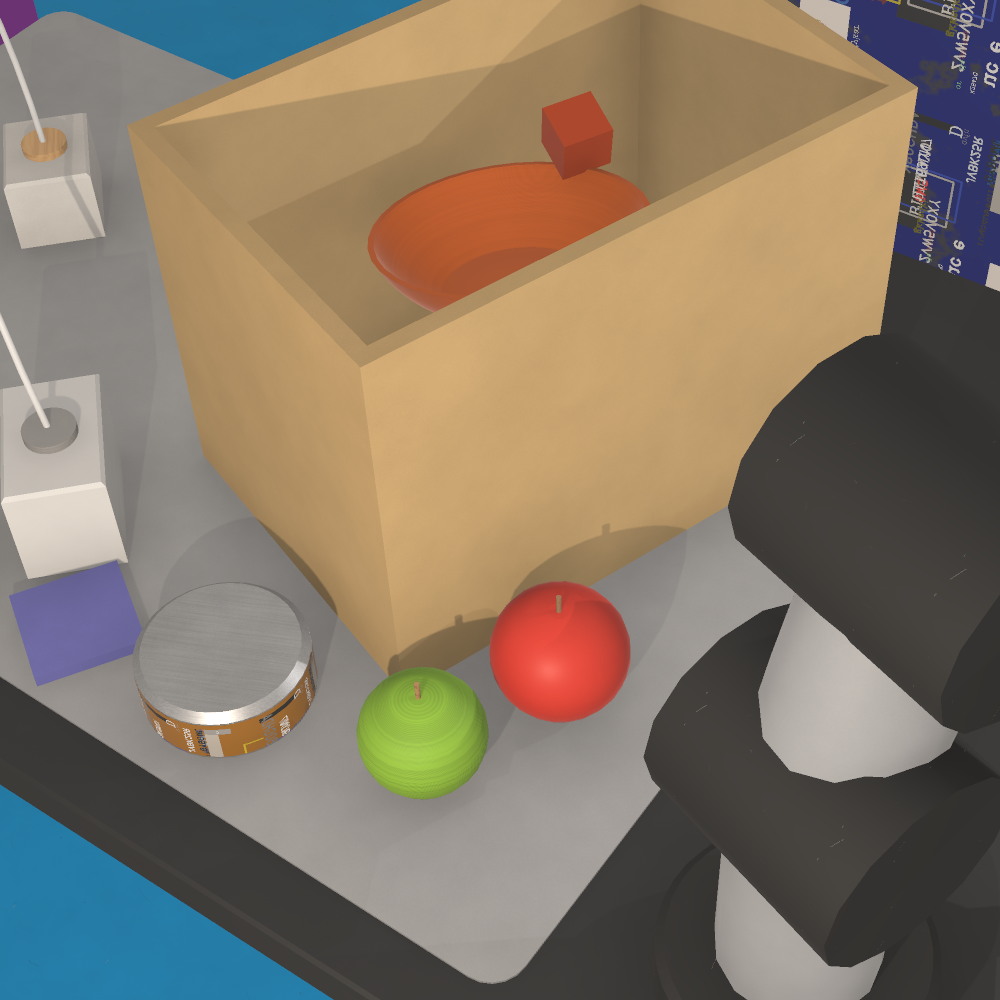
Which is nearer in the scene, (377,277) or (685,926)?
(685,926)

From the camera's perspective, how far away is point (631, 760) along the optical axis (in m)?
0.865

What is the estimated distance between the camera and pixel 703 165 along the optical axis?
1.003 meters

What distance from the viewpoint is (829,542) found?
1.883ft

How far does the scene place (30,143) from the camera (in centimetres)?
111.2

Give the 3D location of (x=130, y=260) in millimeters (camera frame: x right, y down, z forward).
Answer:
(-224, -145, 1120)

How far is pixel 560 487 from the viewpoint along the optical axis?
866 millimetres

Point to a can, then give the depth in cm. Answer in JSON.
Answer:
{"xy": [225, 669], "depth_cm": 86.6}

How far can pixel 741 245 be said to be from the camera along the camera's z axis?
834 millimetres

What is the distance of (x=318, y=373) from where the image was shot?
2.554 ft

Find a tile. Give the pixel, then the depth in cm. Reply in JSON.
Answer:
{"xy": [76, 622], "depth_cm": 92.4}

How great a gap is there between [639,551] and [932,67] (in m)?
0.461

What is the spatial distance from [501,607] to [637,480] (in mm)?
91

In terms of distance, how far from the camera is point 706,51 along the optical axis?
0.951 meters

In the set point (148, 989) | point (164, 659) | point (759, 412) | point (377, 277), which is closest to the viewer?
point (164, 659)

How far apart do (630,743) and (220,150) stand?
34.0 cm

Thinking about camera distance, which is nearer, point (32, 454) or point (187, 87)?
point (32, 454)

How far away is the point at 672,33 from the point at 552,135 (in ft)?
0.325

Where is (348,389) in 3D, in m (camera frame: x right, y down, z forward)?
(-0.062, -0.045, 0.756)
